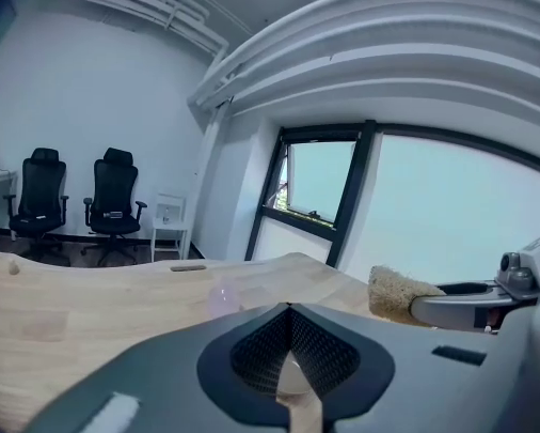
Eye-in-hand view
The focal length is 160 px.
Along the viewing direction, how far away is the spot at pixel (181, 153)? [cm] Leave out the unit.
201.4
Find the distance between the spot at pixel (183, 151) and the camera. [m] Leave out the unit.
2.017
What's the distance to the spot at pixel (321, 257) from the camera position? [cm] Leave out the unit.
122.7
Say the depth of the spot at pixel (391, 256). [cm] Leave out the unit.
86.9
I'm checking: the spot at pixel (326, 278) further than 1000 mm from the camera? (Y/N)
N
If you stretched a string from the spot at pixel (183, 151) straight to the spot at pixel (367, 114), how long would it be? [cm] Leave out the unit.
215.4
